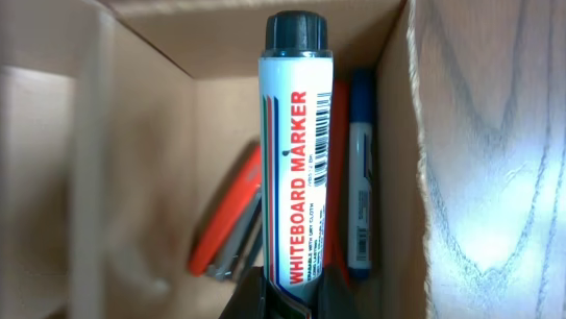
**Question:** i need the depth for the point at (56, 26)
Report lengths in cm.
**Answer:** 26.3 cm

**Question:** i need the depth for the point at (198, 311)
Report lengths in cm.
**Answer:** 23.5 cm

**Question:** i need the depth for the point at (344, 122)
Report lengths in cm.
**Answer:** 22.8 cm

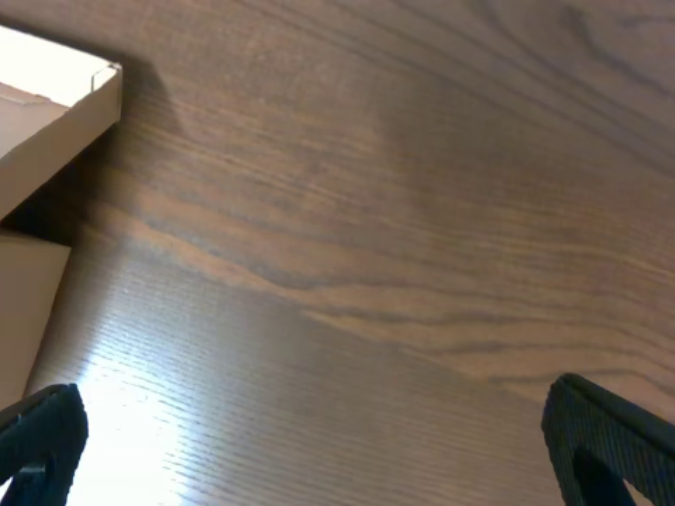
**Question:** i need the depth for the point at (16, 338)
Report lengths in cm.
**Answer:** 27.0 cm

**Question:** i need the depth for the point at (267, 128)
Report lengths in cm.
**Answer:** 32.6 cm

**Question:** i need the depth for the point at (170, 76)
Report lengths in cm.
**Answer:** 32.0 cm

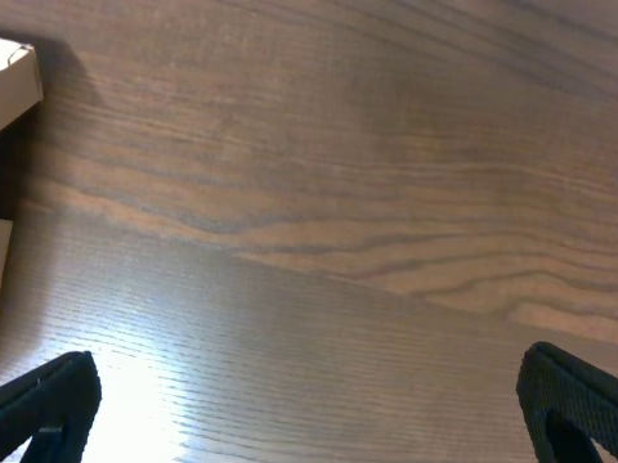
**Question:** i need the depth for the point at (263, 228)
Report lengths in cm.
**Answer:** 32.3 cm

**Question:** i need the depth for the point at (543, 245)
Report lengths in cm.
**Answer:** 33.7 cm

**Question:** i need the depth for the point at (83, 185)
Report lengths in cm.
**Answer:** 31.6 cm

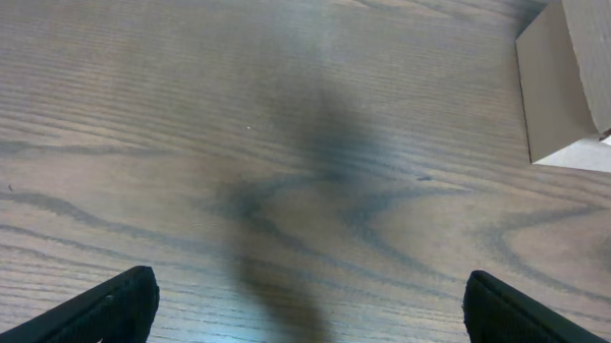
**Question:** i need the depth for the point at (391, 210)
Report lengths in cm.
**Answer:** 26.3 cm

**Question:** i need the depth for the point at (427, 290)
Report lengths in cm.
**Answer:** 24.5 cm

**Question:** i need the depth for the point at (484, 291)
Report lengths in cm.
**Answer:** 8.4 cm

